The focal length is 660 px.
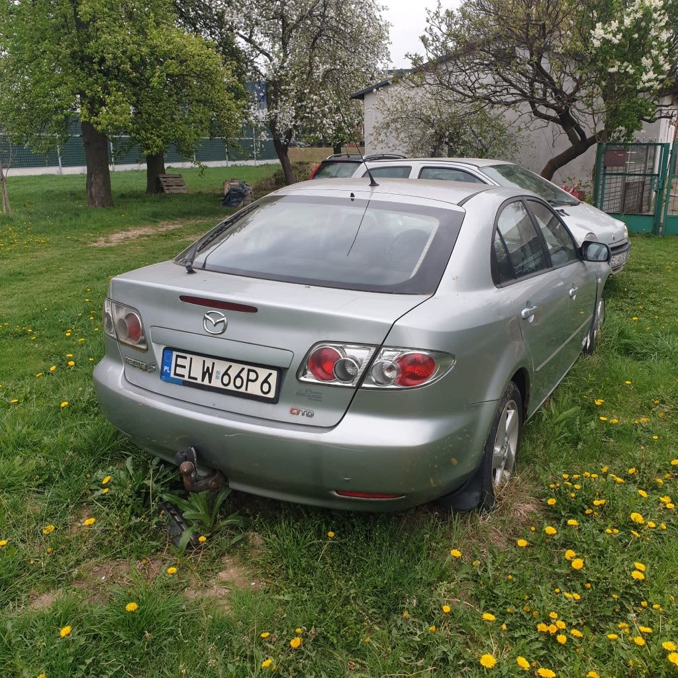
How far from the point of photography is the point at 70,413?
4.07 metres

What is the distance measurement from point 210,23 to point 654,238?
45.8ft

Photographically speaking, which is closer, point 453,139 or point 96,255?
point 96,255

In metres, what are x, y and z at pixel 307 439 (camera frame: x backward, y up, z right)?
(-2.42, -0.37, -0.11)

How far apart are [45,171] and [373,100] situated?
792 inches

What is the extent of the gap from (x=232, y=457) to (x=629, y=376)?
3364mm

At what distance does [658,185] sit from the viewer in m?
11.5

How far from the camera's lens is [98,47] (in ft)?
44.2

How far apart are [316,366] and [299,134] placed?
19072 millimetres

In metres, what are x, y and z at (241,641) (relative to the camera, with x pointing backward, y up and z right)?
(-2.33, -1.07, -0.34)

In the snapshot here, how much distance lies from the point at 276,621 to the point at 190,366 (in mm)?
1033

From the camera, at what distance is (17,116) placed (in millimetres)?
14617

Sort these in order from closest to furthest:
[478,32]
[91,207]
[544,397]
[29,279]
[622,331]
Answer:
[544,397] < [622,331] < [29,279] < [478,32] < [91,207]

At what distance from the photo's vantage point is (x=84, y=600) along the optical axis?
2.55 metres

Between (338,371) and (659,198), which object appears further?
(659,198)

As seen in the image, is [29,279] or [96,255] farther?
[96,255]

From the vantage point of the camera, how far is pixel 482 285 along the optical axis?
2.89m

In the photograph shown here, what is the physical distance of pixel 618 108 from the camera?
1171 centimetres

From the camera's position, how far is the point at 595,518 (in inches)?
119

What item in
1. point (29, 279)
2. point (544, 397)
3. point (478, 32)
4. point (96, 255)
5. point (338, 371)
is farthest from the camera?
point (478, 32)

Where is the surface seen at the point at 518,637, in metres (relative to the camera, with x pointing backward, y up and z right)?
(-2.37, -1.07, 0.64)

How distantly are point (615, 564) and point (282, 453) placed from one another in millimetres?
1452

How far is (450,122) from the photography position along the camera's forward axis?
1600 centimetres
